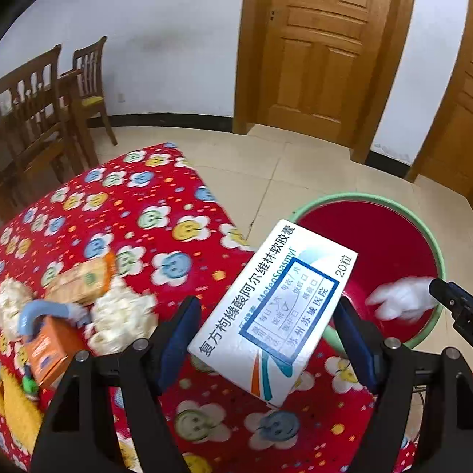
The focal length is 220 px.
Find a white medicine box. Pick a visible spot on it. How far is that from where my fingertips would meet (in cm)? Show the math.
Where the fingertips would meet: pixel (268, 299), depth ≈ 13.1 cm
White medicine box: pixel (275, 317), depth ≈ 9.5 cm
Ahead = object depth - fingertip depth = 9.5 - 13.1 = -3.6 cm
Right of the fingertips ≈ 0.3 cm
Down from the fingertips ≈ -0.1 cm
Straight-line distance = √(ahead² + right² + down²) = √((-3.6)² + 0.3² + (-0.1)²) = 3.6 cm
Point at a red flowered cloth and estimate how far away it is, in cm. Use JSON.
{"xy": [126, 218], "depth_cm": 21.9}
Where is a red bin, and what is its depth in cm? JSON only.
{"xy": [384, 255], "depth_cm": 36.8}
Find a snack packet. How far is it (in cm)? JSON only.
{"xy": [82, 280], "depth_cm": 14.3}
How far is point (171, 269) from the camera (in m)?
0.19
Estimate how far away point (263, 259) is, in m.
0.11
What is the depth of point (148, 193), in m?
0.25
